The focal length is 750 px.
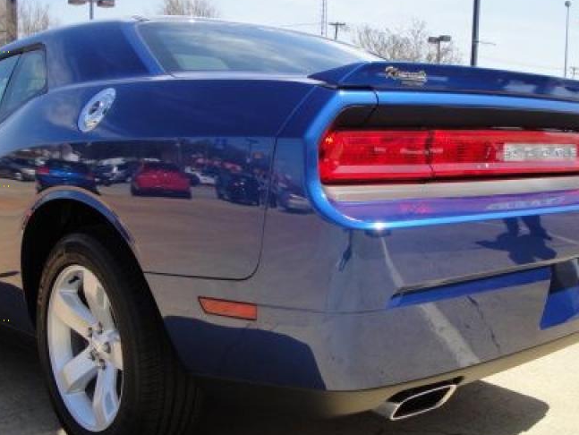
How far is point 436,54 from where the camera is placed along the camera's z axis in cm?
3200

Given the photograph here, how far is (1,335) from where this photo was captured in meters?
3.15

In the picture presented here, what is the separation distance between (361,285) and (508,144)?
2.53 feet

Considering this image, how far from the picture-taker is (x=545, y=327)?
2.28 meters

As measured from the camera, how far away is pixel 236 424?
287 centimetres

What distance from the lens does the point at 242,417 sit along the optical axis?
2937 mm

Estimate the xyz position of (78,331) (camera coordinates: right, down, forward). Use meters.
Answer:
(-0.73, 0.39, 2.58)

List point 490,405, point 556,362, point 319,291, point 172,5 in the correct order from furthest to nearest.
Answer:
point 172,5, point 556,362, point 490,405, point 319,291

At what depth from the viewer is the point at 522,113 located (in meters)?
2.27

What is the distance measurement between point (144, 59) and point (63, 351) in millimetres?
1078

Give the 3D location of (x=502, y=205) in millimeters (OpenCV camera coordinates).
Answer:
(596, -34, 2117)

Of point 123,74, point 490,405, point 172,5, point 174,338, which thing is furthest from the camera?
point 172,5

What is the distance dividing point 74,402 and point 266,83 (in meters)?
1.38

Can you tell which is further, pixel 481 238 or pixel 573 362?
pixel 573 362

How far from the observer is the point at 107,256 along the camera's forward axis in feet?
7.68

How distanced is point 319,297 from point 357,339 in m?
0.14

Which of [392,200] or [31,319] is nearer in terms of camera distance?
[392,200]

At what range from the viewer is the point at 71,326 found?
2588 mm

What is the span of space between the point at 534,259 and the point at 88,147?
142cm

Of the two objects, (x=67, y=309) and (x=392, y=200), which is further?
(x=67, y=309)

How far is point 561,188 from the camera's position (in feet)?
7.87

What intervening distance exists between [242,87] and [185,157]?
253 mm

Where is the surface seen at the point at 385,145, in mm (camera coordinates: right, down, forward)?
(252, -190, 1987)
